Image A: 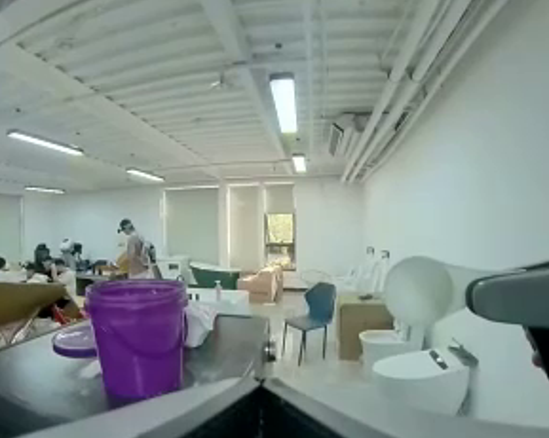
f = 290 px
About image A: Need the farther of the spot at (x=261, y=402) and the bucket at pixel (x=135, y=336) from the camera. The bucket at pixel (x=135, y=336) is further away.
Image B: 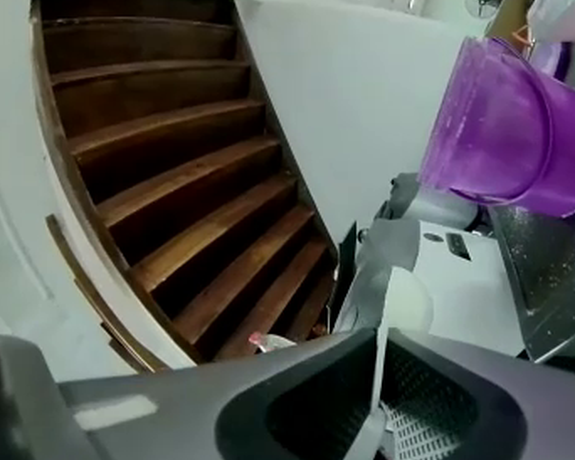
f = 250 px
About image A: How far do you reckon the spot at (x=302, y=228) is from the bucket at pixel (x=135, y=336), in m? The distance is about 4.49 meters.
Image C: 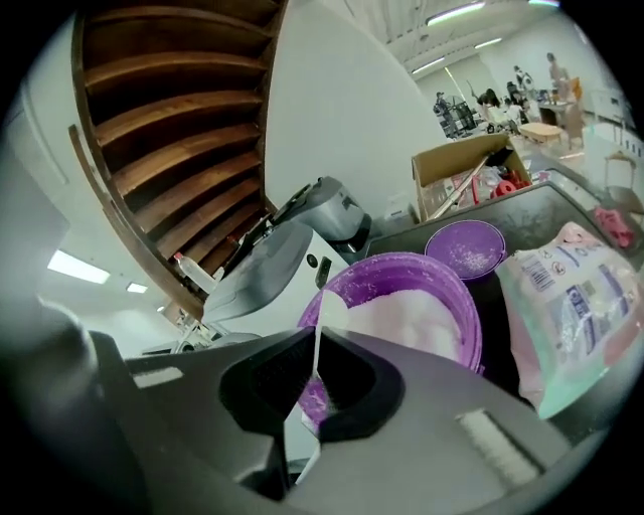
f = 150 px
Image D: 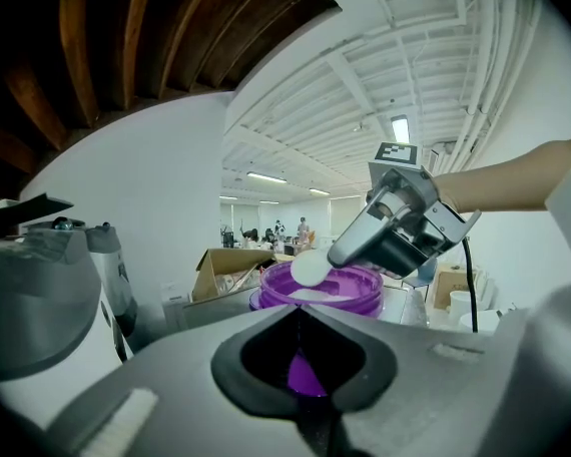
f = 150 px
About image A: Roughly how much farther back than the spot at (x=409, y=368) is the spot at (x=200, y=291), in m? The spot at (x=200, y=291) is 1.69 meters farther back.
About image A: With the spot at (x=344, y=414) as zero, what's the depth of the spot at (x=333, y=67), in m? It's 2.32 meters farther away.
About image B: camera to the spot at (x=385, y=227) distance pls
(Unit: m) 0.61 meters from the camera.
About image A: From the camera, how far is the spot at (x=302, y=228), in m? It's about 4.80 meters away.
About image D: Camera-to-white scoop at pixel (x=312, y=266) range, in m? Roughly 0.17 meters.
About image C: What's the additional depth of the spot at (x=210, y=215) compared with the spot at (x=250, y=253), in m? I'd say 0.63 meters.
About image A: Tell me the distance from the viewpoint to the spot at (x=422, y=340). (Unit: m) Close to 2.32 meters.
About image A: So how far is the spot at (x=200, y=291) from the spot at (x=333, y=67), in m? Best guess: 2.84 meters.
